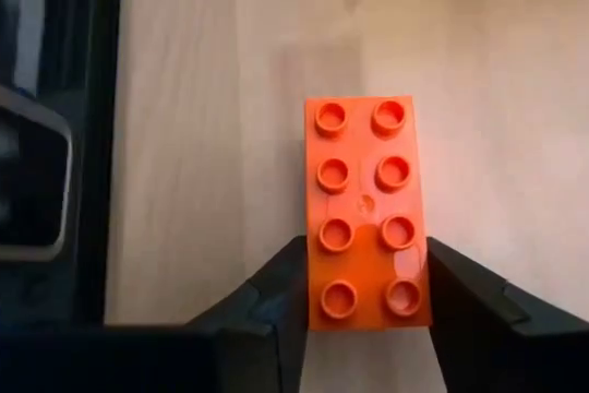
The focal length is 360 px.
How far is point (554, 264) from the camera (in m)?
0.118
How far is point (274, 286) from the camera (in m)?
0.071
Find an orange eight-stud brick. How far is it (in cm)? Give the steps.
Location: (368, 213)
Endpoints: (362, 98), (370, 329)
Apparent size = sqrt((370 - 362)^2 + (329 - 98)^2) = 231 px
Actual size: about 6.2 cm
Depth = focal length * actual size / apparent size = 360 * 6.2 / 231 = 9.7 cm
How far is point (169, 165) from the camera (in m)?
0.130
